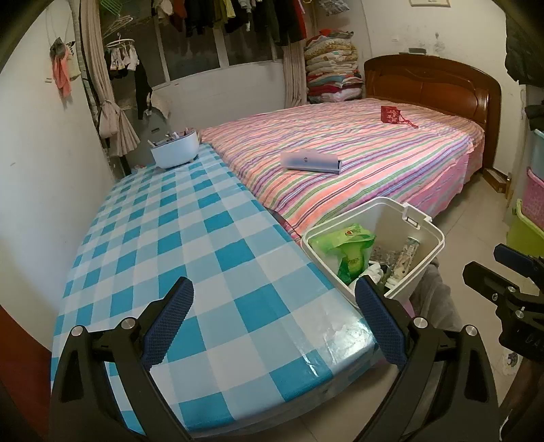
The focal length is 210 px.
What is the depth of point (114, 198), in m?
0.70
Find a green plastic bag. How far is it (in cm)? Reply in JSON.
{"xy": [347, 243], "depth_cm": 32.0}
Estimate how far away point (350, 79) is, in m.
2.06
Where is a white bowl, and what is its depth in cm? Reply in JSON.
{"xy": [174, 149], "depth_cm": 74.2}
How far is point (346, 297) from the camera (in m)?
0.24
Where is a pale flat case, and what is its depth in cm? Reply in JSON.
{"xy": [310, 161], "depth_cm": 49.3}
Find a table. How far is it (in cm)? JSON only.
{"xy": [190, 231], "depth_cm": 40.9}
